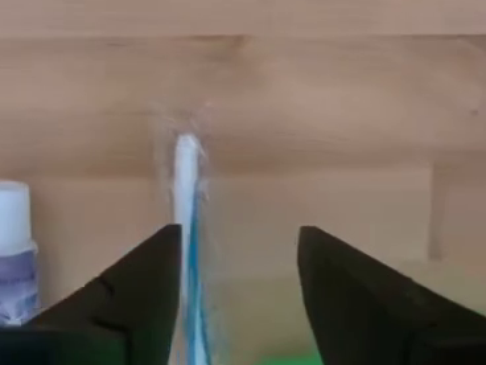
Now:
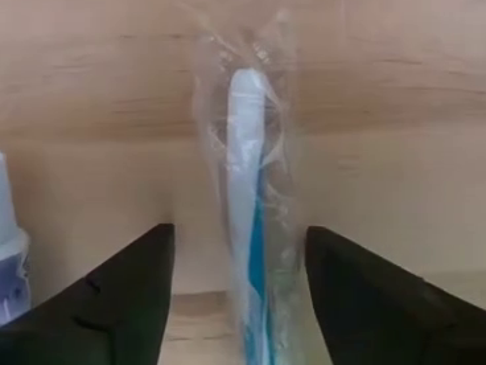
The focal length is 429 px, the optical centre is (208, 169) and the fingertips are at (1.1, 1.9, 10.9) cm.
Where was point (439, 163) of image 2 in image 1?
[307, 195]
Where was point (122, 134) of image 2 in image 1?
[103, 173]
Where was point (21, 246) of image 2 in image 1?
[34, 244]
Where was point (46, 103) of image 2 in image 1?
[54, 152]
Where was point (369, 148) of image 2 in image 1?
[262, 185]
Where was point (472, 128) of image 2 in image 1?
[327, 174]
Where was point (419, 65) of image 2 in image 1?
[293, 135]
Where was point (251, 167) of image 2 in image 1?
[189, 196]
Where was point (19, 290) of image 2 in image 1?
[33, 274]
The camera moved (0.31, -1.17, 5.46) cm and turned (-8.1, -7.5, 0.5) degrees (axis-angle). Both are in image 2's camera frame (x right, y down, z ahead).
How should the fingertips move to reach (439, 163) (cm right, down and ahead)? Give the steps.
In image 1: (307, 195)
Lens distortion: small
With the camera's turn undone = (307, 195) rotated by (8.1, 7.5, -0.5) degrees = (369, 133)
Disparity in x = 369 - 439 = -70 px
Pixels from centre = 369 - 208 = 161 px
Depth = (focal length · move right - pixels from centre · move ahead) / disparity = (429 · 0.31 - 161 · 5.46) / (-70) = (132.99 - 879.06) / (-70) = -746.07 / (-70) = 10.7 cm
Right of the camera = (x - centre x) · depth / focal length = (439 - 208) · 10.7 / 429 = 5.8 cm
Down from the camera = (y - centre y) · depth / focal length = (163 - 169) · 10.7 / 429 = -0.1 cm
Offset = (right, down, depth) - fingertips = (5.8, -0.1, 10.7) - (1.1, 1.9, 10.9) = (4.7, -2.0, -0.2) cm
Between the fingers? no
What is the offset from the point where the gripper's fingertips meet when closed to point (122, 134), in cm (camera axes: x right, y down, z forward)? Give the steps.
In image 1: (103, 173)
Lens distortion: small
With the camera's turn undone = (103, 173) rotated by (8.1, 7.5, -0.5) degrees = (160, 113)
Disparity in x = 160 - 122 = 38 px
Pixels from centre = 160 - 208 = -48 px
Depth = (focal length · move right - pixels from centre · move ahead) / disparity = (429 · 0.31 - (-48) · 5.46) / 38 = (132.99 - (-262.08)) / 38 = 395.07 / 38 = 10.4 cm
Right of the camera = (x - centre x) · depth / focal length = (122 - 208) · 10.4 / 429 = -2.1 cm
Down from the camera = (y - centre y) · depth / focal length = (134 - 169) · 10.4 / 429 = -0.8 cm
Offset = (right, down, depth) - fingertips = (-2.1, -0.8, 10.4) - (1.1, 1.9, 10.9) = (-3.2, -2.7, -0.5) cm
Between the fingers? no
